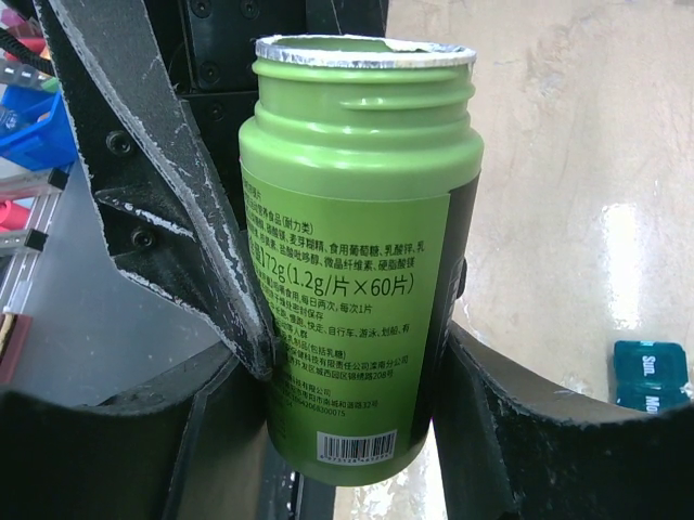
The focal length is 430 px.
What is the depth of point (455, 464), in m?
0.104
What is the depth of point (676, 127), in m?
0.338
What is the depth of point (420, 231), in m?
0.077
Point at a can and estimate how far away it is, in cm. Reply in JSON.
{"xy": [362, 148], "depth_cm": 7.0}
